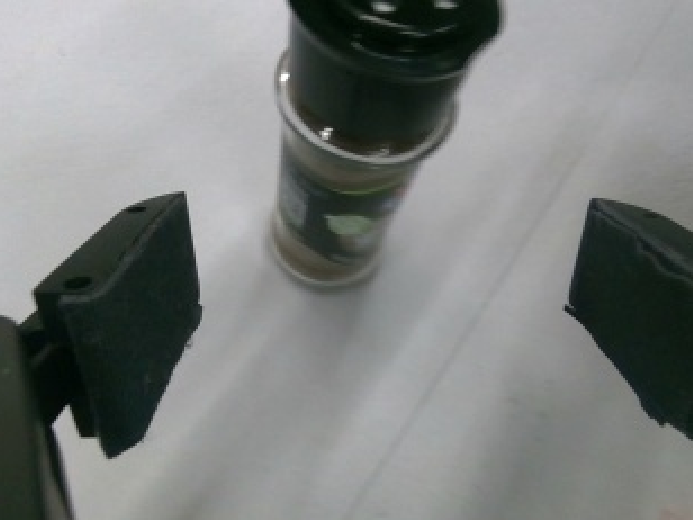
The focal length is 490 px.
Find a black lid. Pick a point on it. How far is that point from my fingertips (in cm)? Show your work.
Where the fingertips would meet: at (377, 249), depth ≈ 10.8 cm
Black lid: at (381, 50), depth ≈ 8.3 cm
Ahead = object depth - fingertip depth = 8.3 - 10.8 = -2.5 cm
Right of the fingertips ≈ 0.0 cm
Down from the fingertips ≈ -3.3 cm
Straight-line distance = √(ahead² + right² + down²) = √((-2.5)² + 0.0² + (-3.3)²) = 4.1 cm
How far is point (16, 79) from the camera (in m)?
0.186
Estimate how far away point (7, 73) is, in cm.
18.6
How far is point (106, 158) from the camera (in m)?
0.179
